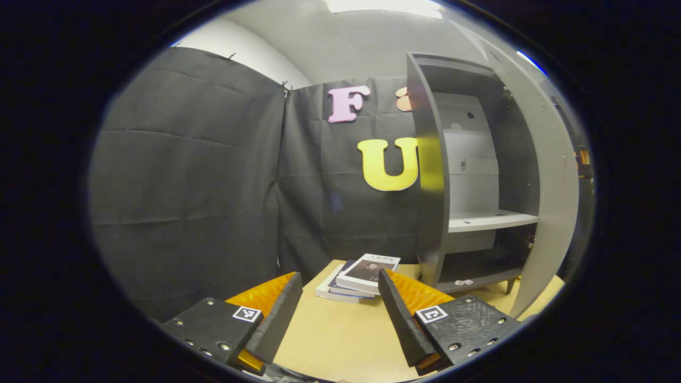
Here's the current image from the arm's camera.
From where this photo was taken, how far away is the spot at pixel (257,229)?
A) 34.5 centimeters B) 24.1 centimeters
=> B) 24.1 centimeters
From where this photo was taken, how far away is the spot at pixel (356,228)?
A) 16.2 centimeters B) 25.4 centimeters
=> B) 25.4 centimeters
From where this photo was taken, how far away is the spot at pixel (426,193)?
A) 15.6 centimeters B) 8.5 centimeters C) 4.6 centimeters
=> A) 15.6 centimeters
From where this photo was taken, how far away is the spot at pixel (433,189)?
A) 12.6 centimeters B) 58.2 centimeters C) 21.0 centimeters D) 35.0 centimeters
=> A) 12.6 centimeters
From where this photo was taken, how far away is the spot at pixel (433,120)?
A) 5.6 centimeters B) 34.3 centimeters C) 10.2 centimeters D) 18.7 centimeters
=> C) 10.2 centimeters
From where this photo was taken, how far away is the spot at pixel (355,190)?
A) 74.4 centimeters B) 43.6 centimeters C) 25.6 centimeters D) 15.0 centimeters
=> C) 25.6 centimeters
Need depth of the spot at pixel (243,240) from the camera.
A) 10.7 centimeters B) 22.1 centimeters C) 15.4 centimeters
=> B) 22.1 centimeters
